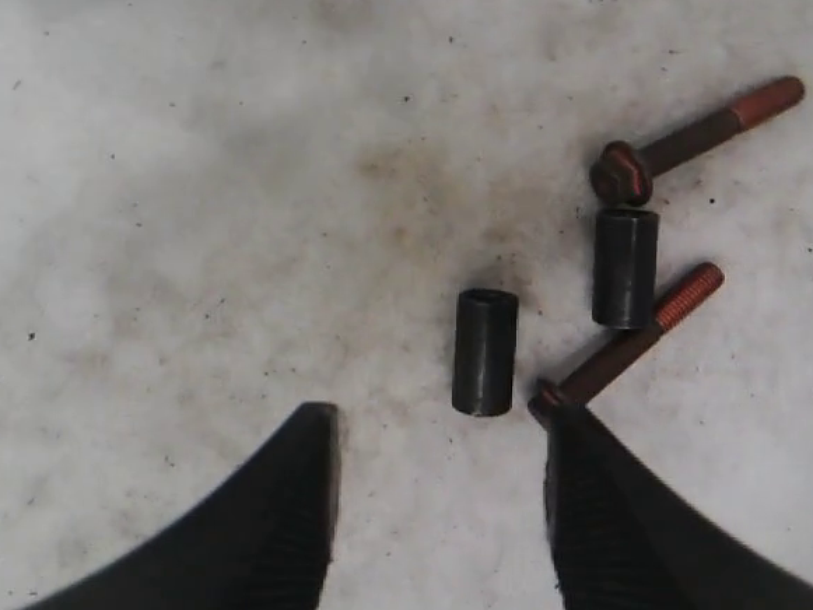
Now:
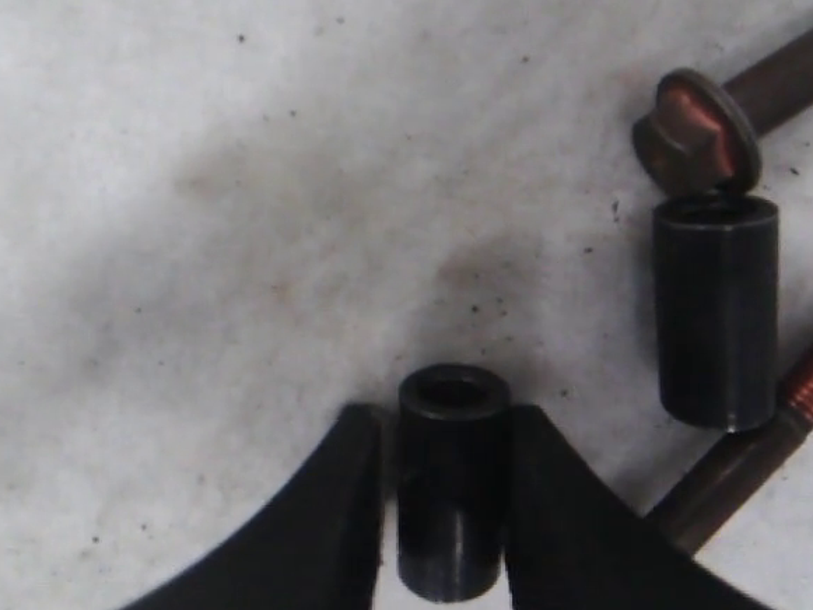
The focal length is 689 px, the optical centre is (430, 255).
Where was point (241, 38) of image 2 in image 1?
[406, 98]
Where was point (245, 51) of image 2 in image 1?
[405, 104]
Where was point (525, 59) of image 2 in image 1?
[540, 127]
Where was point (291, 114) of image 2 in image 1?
[422, 139]
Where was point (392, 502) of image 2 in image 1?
[438, 369]
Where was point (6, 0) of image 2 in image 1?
[295, 63]
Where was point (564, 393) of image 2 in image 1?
[540, 313]
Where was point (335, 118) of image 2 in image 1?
[443, 144]
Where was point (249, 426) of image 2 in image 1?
[367, 311]
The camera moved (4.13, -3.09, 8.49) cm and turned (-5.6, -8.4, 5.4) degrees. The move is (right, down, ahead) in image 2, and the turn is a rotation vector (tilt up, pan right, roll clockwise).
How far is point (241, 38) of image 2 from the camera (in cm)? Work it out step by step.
In image 1: (406, 98)
Lens distortion: small
Without the rotation = (406, 98) rotated by (5.6, 8.4, -5.4) degrees = (490, 23)
Disparity in x = 490 - 241 = 249 px
Pixels from centre = 490 - 430 = 60 px
Depth = (focal length * move right - pixels from centre * move ahead) / disparity = (689 * 4.13 - 60 * 8.49) / 249 = (2845.57 - 509.4) / 249 = 2336.17 / 249 = 9.4 cm
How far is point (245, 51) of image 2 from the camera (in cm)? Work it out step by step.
In image 1: (405, 104)
Lens distortion: small
Without the rotation = (405, 104) rotated by (5.6, 8.4, -5.4) degrees = (489, 29)
Disparity in x = 489 - 245 = 244 px
Pixels from centre = 489 - 430 = 59 px
Depth = (focal length * move right - pixels from centre * move ahead) / disparity = (689 * 4.13 - 59 * 8.49) / 244 = (2845.57 - 500.91) / 244 = 2344.66 / 244 = 9.6 cm
